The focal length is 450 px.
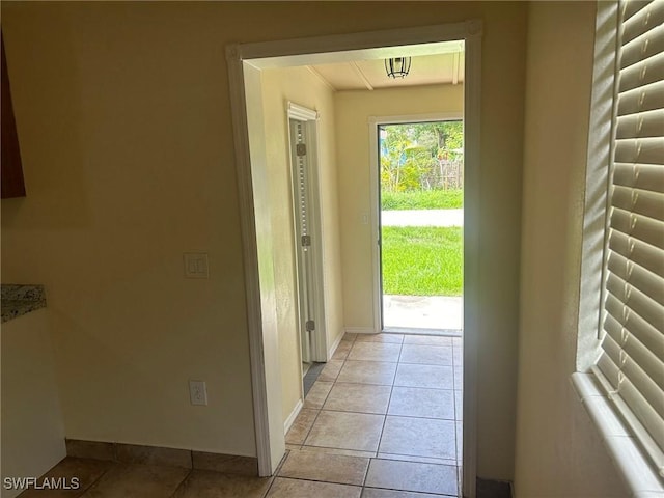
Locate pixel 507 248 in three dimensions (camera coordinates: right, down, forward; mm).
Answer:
(721, -2, 1828)

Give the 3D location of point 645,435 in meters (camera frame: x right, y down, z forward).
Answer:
(0.53, 0.31, 0.75)

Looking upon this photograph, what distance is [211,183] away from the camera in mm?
2041

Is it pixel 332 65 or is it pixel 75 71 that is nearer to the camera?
pixel 75 71

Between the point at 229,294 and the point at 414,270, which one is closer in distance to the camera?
the point at 229,294

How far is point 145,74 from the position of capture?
2010 millimetres

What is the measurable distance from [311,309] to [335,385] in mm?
631

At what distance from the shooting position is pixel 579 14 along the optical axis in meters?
1.05

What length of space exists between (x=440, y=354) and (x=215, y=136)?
2643mm

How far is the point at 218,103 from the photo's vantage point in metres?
1.97

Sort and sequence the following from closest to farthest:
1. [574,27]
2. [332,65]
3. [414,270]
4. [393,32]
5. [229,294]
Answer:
[574,27]
[393,32]
[229,294]
[332,65]
[414,270]

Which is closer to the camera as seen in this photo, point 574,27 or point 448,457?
point 574,27

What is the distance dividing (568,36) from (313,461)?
219 cm

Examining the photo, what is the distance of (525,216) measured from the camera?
5.63 ft

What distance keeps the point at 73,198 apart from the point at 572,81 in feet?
7.07

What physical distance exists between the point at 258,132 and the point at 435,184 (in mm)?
2700

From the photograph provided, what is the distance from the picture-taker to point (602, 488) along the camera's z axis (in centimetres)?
84

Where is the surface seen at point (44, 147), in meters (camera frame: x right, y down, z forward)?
(-1.39, -0.49, 2.15)

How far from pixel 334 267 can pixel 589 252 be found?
3.04m

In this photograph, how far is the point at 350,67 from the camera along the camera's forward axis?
3.01 m

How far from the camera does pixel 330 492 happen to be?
2.13 m

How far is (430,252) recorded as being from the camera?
477 centimetres

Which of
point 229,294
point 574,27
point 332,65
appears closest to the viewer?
point 574,27
